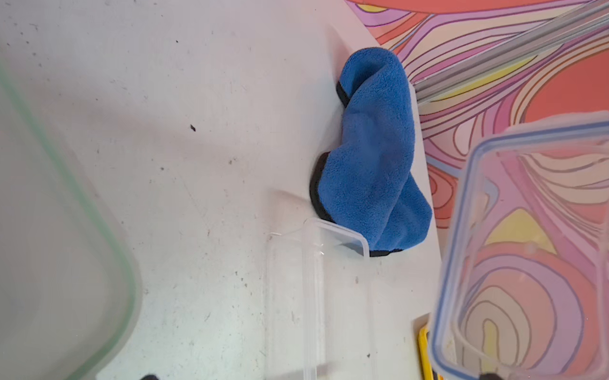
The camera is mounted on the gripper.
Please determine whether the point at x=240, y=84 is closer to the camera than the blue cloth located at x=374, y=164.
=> Yes.
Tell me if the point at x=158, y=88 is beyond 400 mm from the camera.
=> No.
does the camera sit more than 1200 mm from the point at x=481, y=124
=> No.
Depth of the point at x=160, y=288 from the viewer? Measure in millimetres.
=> 179 mm.
